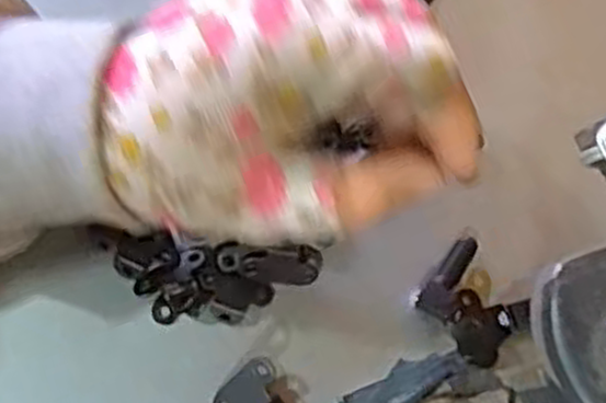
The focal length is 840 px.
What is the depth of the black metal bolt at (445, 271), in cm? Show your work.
Edge pixels: (472, 236), (424, 313)
Physical size: about 3.5 cm
Size in the image = sqrt((472 - 424)^2 + (313 - 236)^2) = 91 px
Distance from the camera = focal length * physical size / size in the image = 840 * 3.5 / 91 = 32.3 cm
